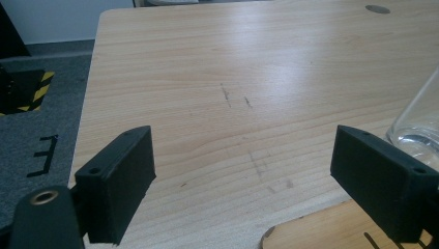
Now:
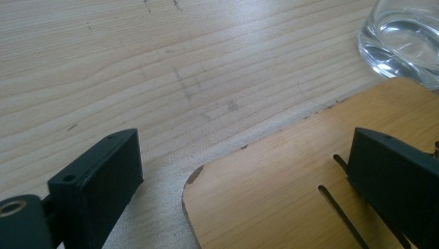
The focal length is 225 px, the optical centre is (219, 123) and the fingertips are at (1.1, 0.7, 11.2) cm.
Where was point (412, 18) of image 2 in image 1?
[423, 133]
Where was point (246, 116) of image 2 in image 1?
[299, 193]
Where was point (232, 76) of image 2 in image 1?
[289, 161]
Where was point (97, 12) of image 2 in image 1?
[196, 104]
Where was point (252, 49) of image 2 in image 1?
[302, 142]
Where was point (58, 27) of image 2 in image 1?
[171, 112]
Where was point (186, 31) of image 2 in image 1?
[256, 124]
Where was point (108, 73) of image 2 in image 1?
[204, 149]
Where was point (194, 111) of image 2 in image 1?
[263, 184]
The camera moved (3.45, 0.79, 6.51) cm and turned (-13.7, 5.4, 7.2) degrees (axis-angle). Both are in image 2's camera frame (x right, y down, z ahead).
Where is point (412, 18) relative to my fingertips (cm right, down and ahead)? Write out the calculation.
In image 1: (423, 133)
Lens distortion: small
Corrected for the turn = (423, 133) rotated by (13.7, -5.4, -7.2) degrees = (389, 57)
Disparity in y = 57 - 18 = 39 px
Pixels from centre = 57 - 123 = -66 px
Depth = (focal length · move down - pixels from centre · move ahead) / disparity = (225 · 0.79 - (-66) · 6.51) / 39 = (177.75 - (-429.66)) / 39 = 607.41 / 39 = 15.6 cm
Right of the camera ≈ 13.5 cm
Down from the camera ≈ -7.4 cm
Offset = (right, down, depth) - fingertips = (13.5, -7.4, 15.6) - (1.1, 0.7, 11.2) = (12.4, -8.1, 4.4) cm
Between the fingers? no
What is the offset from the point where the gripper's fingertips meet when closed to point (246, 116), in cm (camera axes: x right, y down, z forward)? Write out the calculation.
In image 1: (299, 193)
Lens distortion: small
Corrected for the turn = (299, 193) rotated by (13.7, -5.4, -7.2) degrees = (278, 128)
Disparity in x = 278 - 246 = 32 px
Pixels from centre = 278 - 219 = 59 px
Depth = (focal length · move right - pixels from centre · move ahead) / disparity = (225 · 3.45 - 59 · 6.51) / 32 = (776.25 - 384.09) / 32 = 392.16 / 32 = 12.3 cm
Right of the camera = (x - centre x) · depth / focal length = (246 - 219) · 12.3 / 225 = 1.5 cm
Down from the camera = (y - centre y) · depth / focal length = (116 - 123) · 12.3 / 225 = -0.4 cm
Offset = (right, down, depth) - fingertips = (1.5, -0.4, 12.3) - (1.1, 0.7, 11.2) = (0.4, -1.1, 1.1) cm
Between the fingers? maybe
